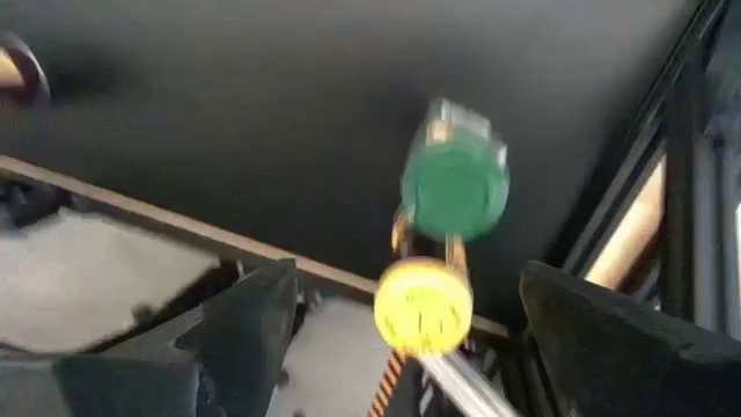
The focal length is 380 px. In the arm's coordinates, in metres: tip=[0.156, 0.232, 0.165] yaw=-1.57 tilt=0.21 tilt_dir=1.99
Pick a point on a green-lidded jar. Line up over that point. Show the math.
Green-lidded jar: at (456, 174)
Where the gripper would land: (427, 188)
Gap right in the picture: about 0.012 m
Gap up in the picture: about 0.007 m
Picture right, in the arm's axes = (cos(yaw), sin(yaw)) = (cos(-1.57), sin(-1.57)) = (0.001, -1.000)
Picture up, in the arm's axes = (-sin(yaw), cos(yaw)) = (1.000, 0.001)
Move = gap right * picture right + gap up * picture up = 0.012 * (0.001, -1.000) + 0.007 * (1.000, 0.001) = (0.007, -0.012) m
Goal = tip + move = (0.156, 0.232) + (0.007, -0.012) = (0.163, 0.220) m
Length of the move = sqrt(0.007^2 + (-0.012)^2) = 0.014 m
Lined up before the move (within 0.02 m)? 0.014 < 0.02, so yes
